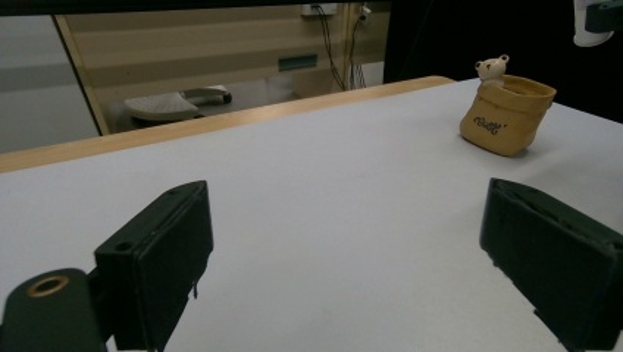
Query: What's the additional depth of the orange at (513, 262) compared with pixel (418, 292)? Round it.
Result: This photo doesn't show any orange.
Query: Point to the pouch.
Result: (507, 113)
